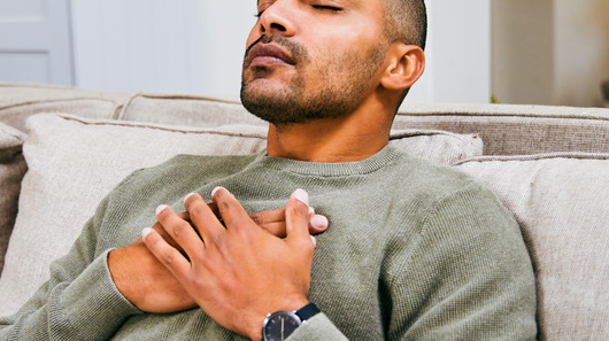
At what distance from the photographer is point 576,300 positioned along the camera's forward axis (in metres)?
0.82

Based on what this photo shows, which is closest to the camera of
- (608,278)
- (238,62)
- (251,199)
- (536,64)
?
(608,278)

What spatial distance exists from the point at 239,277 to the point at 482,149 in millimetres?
494

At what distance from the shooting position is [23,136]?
1386 millimetres

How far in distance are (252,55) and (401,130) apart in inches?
11.6

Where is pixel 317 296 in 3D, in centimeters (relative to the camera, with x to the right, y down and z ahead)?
(1, 14, 86)

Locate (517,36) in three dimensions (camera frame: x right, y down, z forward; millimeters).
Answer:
(1426, -902, 5245)

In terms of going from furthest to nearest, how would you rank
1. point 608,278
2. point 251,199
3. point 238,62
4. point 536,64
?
point 536,64 > point 238,62 > point 251,199 > point 608,278

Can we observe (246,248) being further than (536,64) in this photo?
No

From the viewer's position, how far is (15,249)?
122cm

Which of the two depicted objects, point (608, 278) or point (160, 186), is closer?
point (608, 278)

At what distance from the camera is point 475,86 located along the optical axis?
247cm

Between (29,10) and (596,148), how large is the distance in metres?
2.36

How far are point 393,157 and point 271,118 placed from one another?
0.17 m

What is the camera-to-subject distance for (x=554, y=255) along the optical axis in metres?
0.86

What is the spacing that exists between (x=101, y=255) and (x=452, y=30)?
66.9 inches

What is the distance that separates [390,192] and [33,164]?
2.13 feet

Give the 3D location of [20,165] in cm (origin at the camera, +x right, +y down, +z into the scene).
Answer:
(-53, -1, 139)

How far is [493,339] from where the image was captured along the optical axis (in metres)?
0.77

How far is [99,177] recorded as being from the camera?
1210 mm

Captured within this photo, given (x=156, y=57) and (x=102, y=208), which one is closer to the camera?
(x=102, y=208)

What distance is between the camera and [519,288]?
82 centimetres

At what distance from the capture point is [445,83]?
242 centimetres
